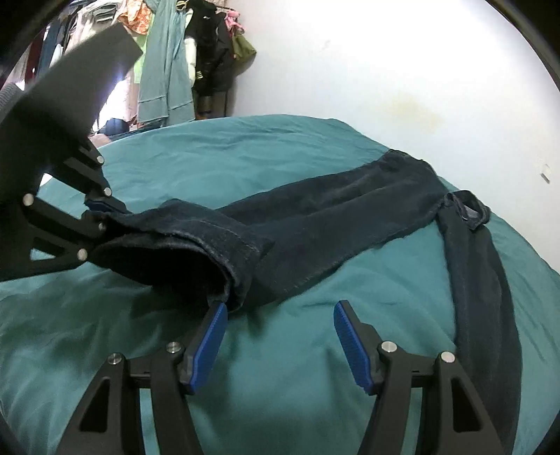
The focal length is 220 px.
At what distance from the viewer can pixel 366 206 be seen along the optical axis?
12.32 inches

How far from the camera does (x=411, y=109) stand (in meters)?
0.803

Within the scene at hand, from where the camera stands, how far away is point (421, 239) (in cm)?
30.9

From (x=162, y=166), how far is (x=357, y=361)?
395 mm

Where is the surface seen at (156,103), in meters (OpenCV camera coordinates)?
(-0.690, -0.797, 0.870)

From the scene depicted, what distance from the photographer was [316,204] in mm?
303

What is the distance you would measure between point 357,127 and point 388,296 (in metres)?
1.135

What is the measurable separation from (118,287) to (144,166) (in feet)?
0.854

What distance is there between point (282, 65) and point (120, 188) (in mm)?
1362

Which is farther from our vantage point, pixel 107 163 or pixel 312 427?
pixel 107 163

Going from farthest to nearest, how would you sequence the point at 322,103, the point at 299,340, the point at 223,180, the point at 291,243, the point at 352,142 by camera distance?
the point at 322,103, the point at 352,142, the point at 223,180, the point at 291,243, the point at 299,340

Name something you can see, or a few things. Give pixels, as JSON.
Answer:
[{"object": "white wall", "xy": [385, 70]}]

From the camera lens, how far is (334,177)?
1.225 ft

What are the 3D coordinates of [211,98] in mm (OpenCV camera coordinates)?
(-528, -1133, 1324)

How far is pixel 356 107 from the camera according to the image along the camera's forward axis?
969 mm

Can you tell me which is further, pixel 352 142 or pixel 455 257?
pixel 352 142

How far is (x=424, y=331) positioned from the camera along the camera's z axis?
179 mm

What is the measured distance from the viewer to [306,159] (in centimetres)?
46.5
